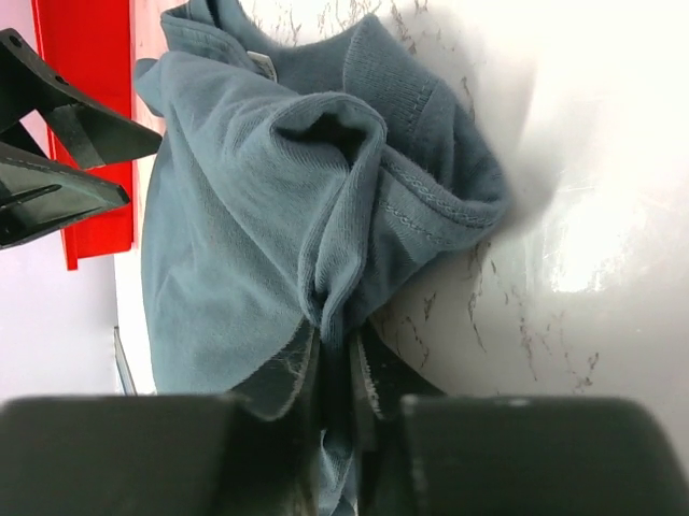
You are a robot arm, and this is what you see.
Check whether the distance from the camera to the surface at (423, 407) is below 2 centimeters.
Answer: no
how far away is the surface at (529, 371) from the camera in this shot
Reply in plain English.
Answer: Roughly 10.2 centimeters.
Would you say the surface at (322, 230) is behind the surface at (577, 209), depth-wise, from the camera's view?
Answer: yes
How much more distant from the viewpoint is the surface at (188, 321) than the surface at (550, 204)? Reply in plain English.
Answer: 9.3 centimeters more distance.
